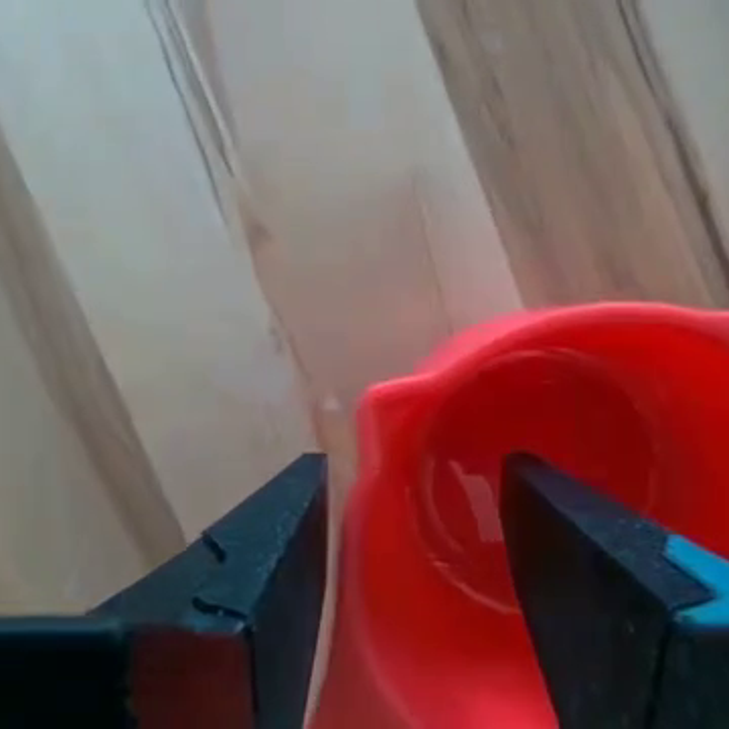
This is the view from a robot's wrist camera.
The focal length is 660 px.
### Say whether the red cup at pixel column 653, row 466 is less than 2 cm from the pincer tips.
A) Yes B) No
B

